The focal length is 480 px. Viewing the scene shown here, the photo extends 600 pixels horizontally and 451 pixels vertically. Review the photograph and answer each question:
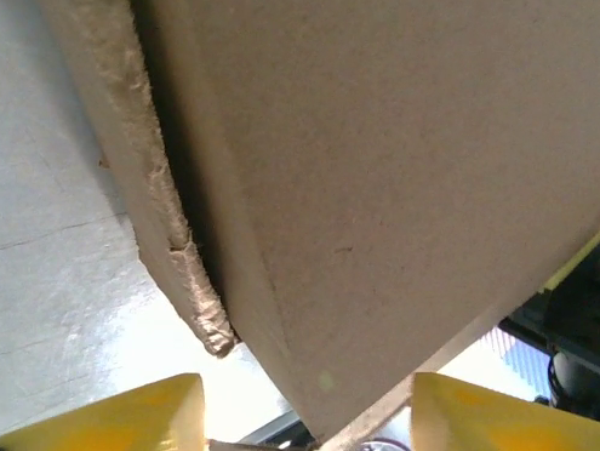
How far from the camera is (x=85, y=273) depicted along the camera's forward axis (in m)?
0.166

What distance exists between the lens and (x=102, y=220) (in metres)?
0.154

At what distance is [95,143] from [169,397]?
8.3 centimetres

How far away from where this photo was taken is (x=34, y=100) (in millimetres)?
116

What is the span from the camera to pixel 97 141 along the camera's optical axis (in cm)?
13.4

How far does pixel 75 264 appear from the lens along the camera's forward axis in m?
0.160

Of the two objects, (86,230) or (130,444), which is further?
(86,230)

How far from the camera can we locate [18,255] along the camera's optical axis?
14.3 centimetres

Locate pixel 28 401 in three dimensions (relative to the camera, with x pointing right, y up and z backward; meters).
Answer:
(-0.109, -0.071, -0.191)

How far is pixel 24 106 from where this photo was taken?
115 mm

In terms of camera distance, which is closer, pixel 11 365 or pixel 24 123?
pixel 24 123

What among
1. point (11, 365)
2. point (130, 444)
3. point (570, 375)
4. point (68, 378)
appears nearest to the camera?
point (130, 444)

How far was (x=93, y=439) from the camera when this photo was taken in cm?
7.1

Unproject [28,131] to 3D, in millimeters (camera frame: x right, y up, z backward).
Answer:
(-69, 24, -120)

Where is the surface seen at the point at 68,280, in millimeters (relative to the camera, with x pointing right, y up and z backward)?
(-79, -19, -162)

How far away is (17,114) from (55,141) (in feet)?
0.041

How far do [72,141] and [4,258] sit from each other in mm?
43

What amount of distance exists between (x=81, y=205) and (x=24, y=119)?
0.035 m

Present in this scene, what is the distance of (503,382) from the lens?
2.283 ft

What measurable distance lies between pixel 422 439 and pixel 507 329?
0.671ft

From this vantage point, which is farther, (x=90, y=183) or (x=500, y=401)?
(x=90, y=183)

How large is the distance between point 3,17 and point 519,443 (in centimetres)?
12.7

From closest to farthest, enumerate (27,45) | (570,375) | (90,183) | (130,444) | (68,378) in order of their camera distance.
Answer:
(130,444) → (27,45) → (90,183) → (68,378) → (570,375)
